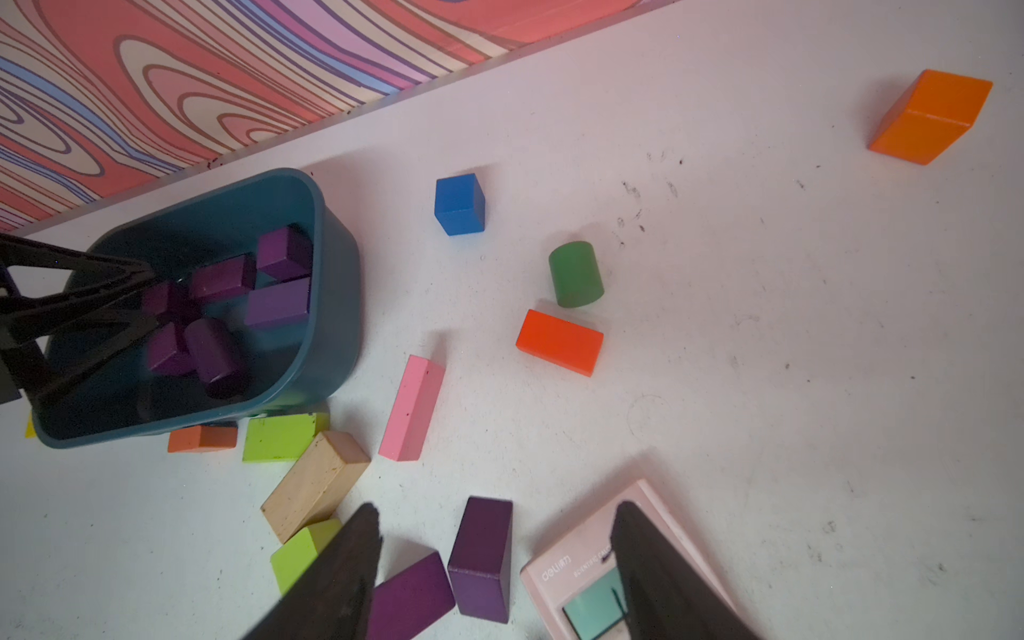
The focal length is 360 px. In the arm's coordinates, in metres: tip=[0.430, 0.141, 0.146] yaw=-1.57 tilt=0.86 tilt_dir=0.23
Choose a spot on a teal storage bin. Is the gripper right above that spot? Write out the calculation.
Teal storage bin: at (300, 358)
Going straight down, the gripper lands at: (552, 492)
Error right in the picture: about -0.137 m
Error up in the picture: about 0.068 m
Picture right, in the arm's axes = (cos(yaw), sin(yaw)) = (cos(-1.57), sin(-1.57)) = (0.001, -1.000)
Picture up, in the arm's axes = (-sin(yaw), cos(yaw)) = (1.000, 0.001)
Move = error right * picture right + error up * picture up = -0.137 * (0.001, -1.000) + 0.068 * (1.000, 0.001) = (0.068, 0.137) m
New position = tip + move = (0.430, 0.141) + (0.068, 0.137) = (0.498, 0.278) m
Length of the move = sqrt(0.068^2 + 0.137^2) = 0.153 m
Lined up (within 0.02 m)? 0.153 >= 0.02, so no
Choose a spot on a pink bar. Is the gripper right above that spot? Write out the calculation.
Pink bar: at (424, 374)
Going straight down, the gripper lands at: (552, 492)
Error right in the picture: about -0.075 m
Error up in the picture: about 0.065 m
Picture right, in the arm's axes = (cos(yaw), sin(yaw)) = (cos(-1.57), sin(-1.57)) = (0.001, -1.000)
Picture up, in the arm's axes = (-sin(yaw), cos(yaw)) = (1.000, 0.001)
Move = error right * picture right + error up * picture up = -0.075 * (0.001, -1.000) + 0.065 * (1.000, 0.001) = (0.065, 0.075) m
New position = tip + move = (0.430, 0.141) + (0.065, 0.075) = (0.495, 0.216) m
Length of the move = sqrt(0.065^2 + 0.075^2) = 0.099 m
Lined up (within 0.02 m)? 0.099 >= 0.02, so no
